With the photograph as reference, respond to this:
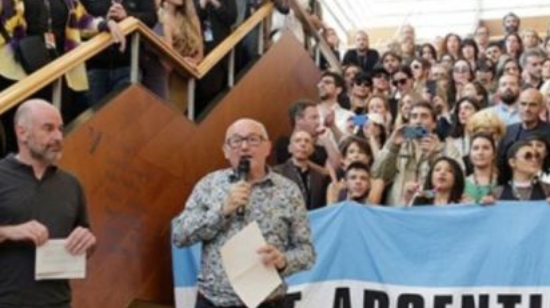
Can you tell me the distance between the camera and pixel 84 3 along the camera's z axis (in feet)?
23.4

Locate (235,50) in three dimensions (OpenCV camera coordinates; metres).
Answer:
(-0.32, -0.86, 9.38)

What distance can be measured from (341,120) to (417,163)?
6.63ft

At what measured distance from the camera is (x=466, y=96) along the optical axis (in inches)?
392

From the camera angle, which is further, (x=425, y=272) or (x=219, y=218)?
(x=425, y=272)

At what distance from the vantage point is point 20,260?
4495mm

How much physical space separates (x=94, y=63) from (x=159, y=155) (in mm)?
669

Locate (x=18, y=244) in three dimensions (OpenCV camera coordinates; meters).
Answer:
(-1.02, 0.36, 4.50)

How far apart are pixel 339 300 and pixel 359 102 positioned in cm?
481

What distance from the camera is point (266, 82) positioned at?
31.9ft

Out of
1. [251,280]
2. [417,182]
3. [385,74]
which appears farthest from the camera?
[385,74]

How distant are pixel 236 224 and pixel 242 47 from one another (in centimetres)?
505

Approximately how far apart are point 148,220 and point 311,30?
553 cm

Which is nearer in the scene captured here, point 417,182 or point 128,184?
point 128,184

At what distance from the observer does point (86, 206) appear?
4868 millimetres

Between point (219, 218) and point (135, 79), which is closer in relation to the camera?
point (219, 218)

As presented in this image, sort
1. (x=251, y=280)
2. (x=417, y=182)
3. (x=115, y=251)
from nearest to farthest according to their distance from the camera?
(x=251, y=280), (x=115, y=251), (x=417, y=182)

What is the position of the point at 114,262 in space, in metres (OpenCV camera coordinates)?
(-0.87, 0.59, 6.12)

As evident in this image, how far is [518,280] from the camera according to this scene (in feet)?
21.6

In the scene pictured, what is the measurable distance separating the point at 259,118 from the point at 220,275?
486cm

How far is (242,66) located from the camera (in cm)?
951

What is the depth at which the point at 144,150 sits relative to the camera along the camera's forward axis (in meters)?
6.65

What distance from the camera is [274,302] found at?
4648 mm
